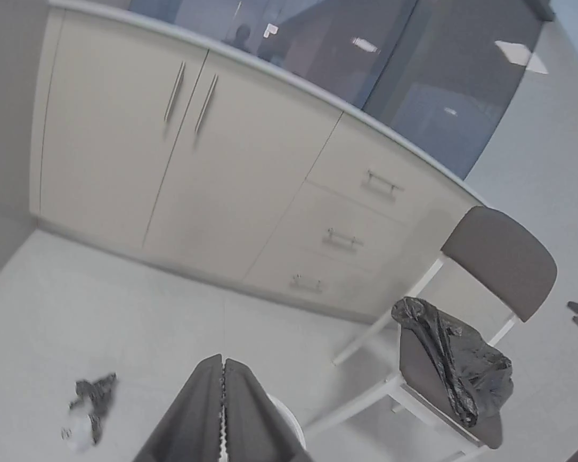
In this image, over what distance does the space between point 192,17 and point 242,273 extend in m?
1.045

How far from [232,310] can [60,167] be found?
0.766 meters

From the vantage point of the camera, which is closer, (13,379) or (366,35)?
(13,379)

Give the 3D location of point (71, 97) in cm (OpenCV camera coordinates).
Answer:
(-52.9, -34.3, 49.9)

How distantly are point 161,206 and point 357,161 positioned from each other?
0.589 m

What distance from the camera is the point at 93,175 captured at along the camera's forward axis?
0.633m

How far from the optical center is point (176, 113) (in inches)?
23.74

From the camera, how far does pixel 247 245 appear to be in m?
0.891

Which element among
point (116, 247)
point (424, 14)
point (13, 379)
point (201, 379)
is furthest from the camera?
point (424, 14)

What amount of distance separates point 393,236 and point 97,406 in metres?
1.013

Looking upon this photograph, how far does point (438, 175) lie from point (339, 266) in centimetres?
46.0

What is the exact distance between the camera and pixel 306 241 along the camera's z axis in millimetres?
929

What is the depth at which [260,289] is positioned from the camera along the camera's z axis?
110.2cm

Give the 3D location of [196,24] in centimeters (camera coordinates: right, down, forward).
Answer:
(-33.2, -84.8, 90.4)

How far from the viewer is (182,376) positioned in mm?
695

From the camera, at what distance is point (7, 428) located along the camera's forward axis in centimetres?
31.2

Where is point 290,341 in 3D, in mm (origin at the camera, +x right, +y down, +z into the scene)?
(15, 426, 1034)

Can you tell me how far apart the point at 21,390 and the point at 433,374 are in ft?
3.101

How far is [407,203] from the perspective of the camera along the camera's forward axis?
0.918 m

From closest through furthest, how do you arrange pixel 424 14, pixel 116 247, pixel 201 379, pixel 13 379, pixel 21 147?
pixel 201 379
pixel 13 379
pixel 21 147
pixel 116 247
pixel 424 14

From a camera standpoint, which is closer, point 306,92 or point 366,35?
point 306,92

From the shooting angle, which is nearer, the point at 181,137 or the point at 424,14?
the point at 181,137

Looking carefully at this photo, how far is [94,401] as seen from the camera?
1.403 feet
